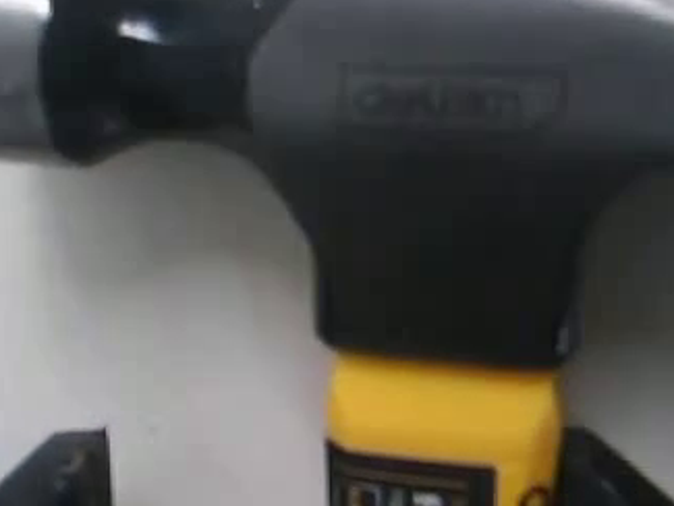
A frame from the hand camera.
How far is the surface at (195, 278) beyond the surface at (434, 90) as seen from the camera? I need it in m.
roughly 0.028 metres

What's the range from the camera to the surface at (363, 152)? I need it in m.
roughly 0.090 metres

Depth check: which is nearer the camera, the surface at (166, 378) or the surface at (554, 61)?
the surface at (554, 61)

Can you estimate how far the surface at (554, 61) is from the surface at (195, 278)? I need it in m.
roughly 0.049 metres

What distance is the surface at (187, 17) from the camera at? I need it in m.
roughly 0.093 metres

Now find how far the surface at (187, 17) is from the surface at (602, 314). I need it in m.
roughly 0.054 metres

